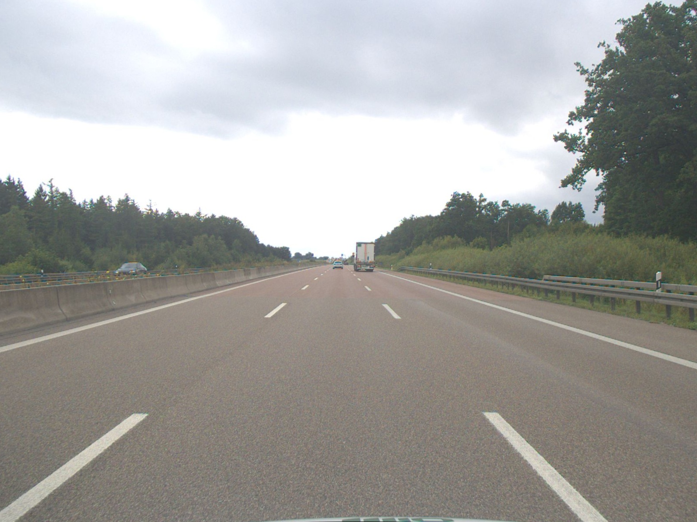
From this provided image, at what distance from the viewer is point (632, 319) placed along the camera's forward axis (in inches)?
742

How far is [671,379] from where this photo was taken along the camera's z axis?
9.26 m

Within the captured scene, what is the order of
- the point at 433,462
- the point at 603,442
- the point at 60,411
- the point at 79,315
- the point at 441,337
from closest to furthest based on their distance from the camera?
the point at 433,462 < the point at 603,442 < the point at 60,411 < the point at 441,337 < the point at 79,315

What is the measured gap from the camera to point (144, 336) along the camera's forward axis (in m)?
13.9

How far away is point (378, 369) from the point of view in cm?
1014

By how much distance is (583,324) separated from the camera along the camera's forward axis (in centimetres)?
1733

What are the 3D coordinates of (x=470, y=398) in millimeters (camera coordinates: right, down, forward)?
(1371, 1478, 7895)

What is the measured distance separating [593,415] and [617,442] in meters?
1.05

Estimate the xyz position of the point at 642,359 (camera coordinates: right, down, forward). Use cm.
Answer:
(469, 151, 1116)

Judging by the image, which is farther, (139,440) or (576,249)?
(576,249)

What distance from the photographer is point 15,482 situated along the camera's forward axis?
16.0ft

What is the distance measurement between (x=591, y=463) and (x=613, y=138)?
48727 millimetres

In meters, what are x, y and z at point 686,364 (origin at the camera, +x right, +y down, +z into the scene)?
(5.16, 1.51, 10.68)

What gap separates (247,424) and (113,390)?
237 centimetres

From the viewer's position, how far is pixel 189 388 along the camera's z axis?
27.7 ft

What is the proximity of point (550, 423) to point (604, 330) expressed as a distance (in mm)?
10044

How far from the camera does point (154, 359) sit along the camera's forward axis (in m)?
11.0

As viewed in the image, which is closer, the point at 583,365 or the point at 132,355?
the point at 583,365

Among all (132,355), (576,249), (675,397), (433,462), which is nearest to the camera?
(433,462)

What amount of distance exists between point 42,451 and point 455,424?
3586 mm

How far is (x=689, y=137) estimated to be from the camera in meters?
53.5

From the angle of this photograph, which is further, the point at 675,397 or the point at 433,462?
the point at 675,397

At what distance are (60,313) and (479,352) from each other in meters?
10.3
